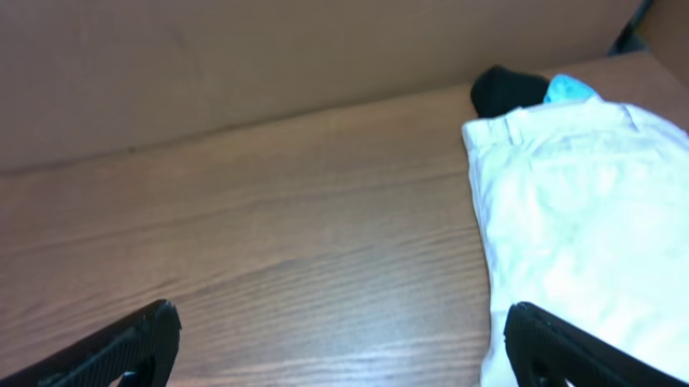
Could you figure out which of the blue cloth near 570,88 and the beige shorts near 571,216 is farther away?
blue cloth

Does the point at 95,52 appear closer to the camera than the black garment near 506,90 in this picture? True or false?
true

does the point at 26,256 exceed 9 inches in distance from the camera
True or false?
true

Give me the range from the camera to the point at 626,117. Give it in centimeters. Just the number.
44

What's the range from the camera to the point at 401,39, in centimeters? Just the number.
50

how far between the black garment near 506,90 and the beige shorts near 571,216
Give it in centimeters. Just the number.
22

